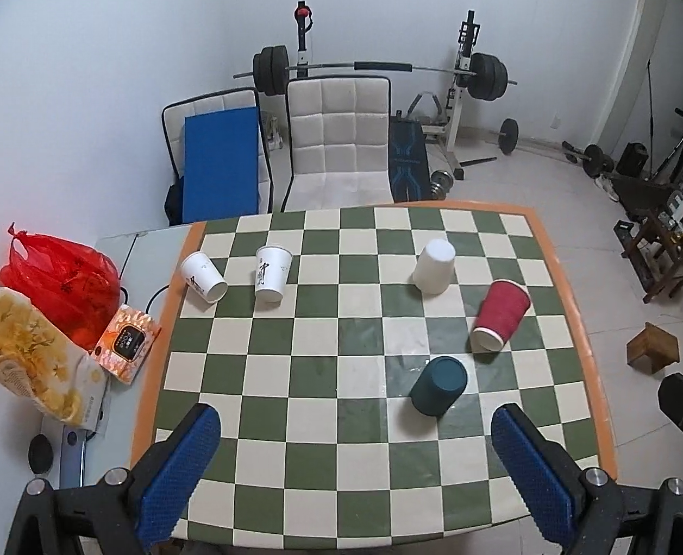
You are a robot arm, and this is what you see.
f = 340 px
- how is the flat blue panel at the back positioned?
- leaning against a chair
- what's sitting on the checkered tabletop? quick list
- three white cups, one red cup, one dark teal cup
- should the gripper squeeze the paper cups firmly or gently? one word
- gently
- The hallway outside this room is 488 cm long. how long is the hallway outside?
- The hallway outside is 488 cm long.
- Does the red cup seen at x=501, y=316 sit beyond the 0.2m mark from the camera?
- Yes
